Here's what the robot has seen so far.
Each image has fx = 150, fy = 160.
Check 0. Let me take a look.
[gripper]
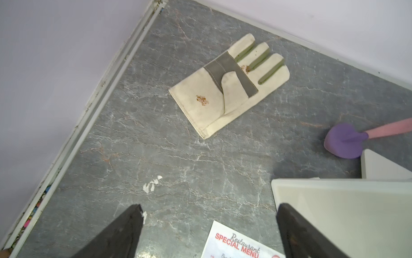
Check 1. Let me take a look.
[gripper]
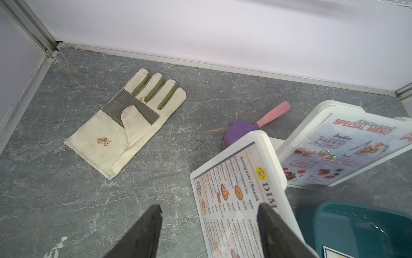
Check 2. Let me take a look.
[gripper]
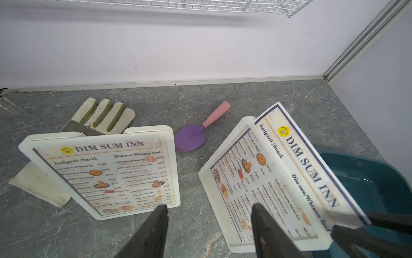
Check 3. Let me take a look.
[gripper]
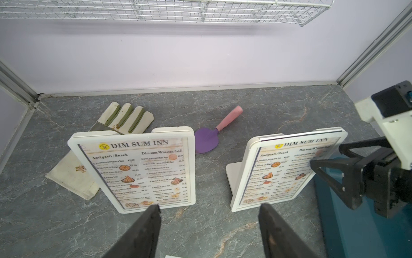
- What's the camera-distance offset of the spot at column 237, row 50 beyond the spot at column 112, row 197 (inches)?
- 7.9 in
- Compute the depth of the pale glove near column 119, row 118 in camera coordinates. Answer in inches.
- 18.1 in
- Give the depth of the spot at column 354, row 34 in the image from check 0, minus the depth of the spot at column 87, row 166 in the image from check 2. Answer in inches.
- 5.7 in
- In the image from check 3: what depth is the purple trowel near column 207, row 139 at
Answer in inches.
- 17.8 in
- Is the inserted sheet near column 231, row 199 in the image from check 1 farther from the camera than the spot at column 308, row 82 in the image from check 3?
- No
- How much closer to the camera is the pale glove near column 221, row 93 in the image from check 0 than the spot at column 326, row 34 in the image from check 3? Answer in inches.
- 6.5 in
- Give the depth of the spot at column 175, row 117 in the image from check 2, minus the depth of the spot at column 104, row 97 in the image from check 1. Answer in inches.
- 3.6 in
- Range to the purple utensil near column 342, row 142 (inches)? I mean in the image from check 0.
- 12.5 in
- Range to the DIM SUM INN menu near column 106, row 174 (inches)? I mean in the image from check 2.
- 8.8 in
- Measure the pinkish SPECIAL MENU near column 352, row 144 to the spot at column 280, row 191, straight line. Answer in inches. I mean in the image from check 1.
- 7.1 in
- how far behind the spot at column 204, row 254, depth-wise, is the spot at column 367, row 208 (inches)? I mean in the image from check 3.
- 3.0 in
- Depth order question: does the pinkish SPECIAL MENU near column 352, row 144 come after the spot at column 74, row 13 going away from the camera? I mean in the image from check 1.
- No
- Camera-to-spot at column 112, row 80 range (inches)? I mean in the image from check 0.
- 13.0 in
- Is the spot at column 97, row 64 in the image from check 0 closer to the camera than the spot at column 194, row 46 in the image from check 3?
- Yes
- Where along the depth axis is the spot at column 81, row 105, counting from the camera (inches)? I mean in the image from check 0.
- 12.3 in
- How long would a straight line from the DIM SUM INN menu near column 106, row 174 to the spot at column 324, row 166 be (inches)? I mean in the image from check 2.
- 10.8 in
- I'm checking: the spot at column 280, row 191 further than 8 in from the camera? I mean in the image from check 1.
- No
